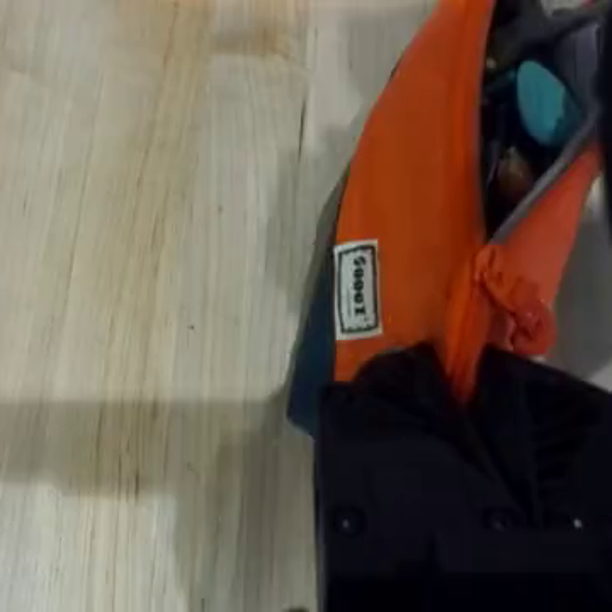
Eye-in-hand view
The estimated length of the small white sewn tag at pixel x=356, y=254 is 3.3 centimetres.
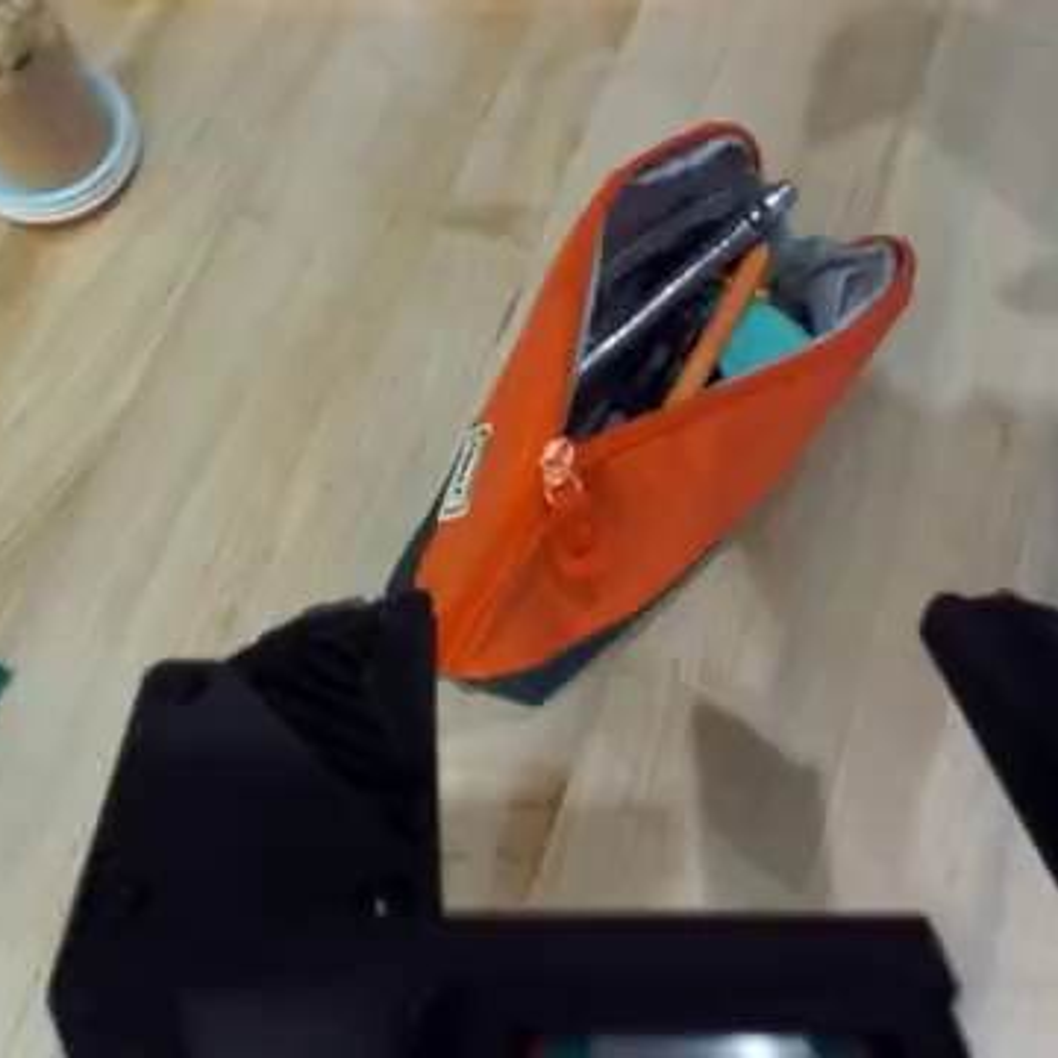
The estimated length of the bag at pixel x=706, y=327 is 22.7 centimetres.
